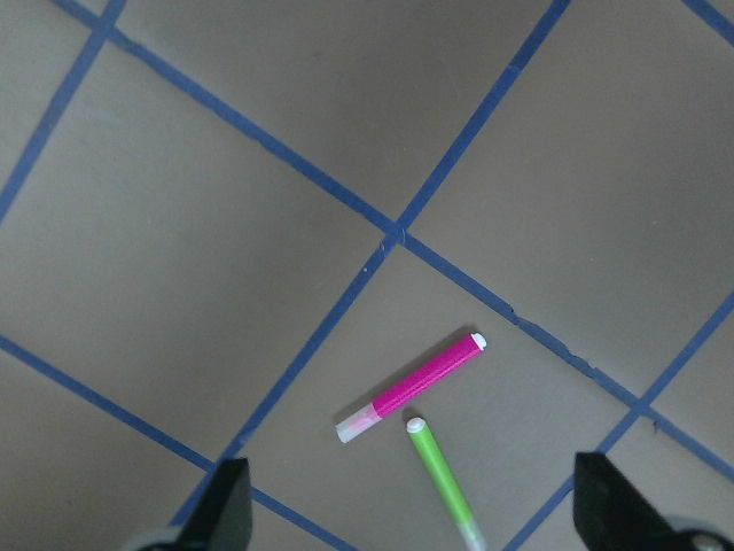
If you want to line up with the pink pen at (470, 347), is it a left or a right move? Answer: I'm going with right.
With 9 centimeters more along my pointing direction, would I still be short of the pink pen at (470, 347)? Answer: Yep.
